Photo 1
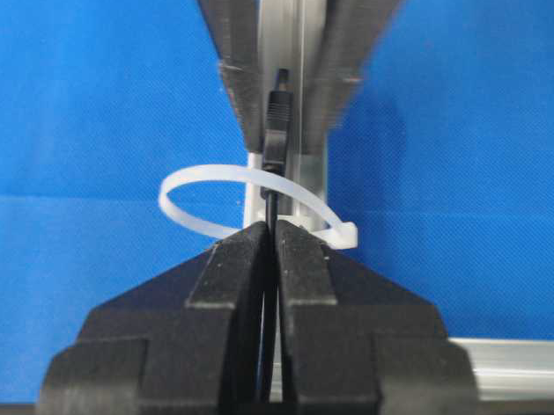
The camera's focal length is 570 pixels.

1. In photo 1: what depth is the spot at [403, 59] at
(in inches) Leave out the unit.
10.8
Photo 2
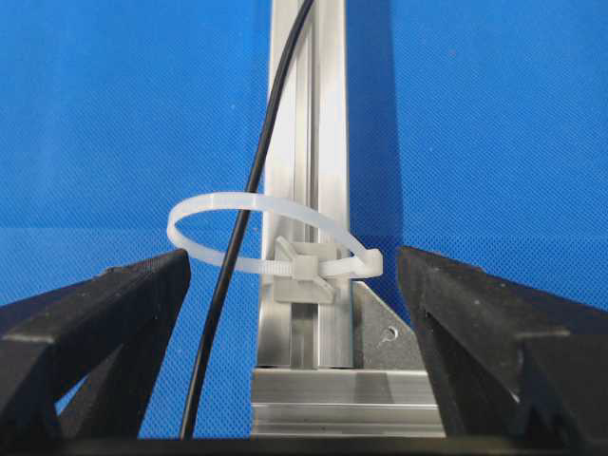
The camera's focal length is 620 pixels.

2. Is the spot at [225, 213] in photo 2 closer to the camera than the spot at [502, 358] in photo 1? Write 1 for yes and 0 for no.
0
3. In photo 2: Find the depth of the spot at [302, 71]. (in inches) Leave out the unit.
9.4
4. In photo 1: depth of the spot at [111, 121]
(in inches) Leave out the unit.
10.2
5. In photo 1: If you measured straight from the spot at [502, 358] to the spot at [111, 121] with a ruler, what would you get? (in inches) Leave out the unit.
7.4
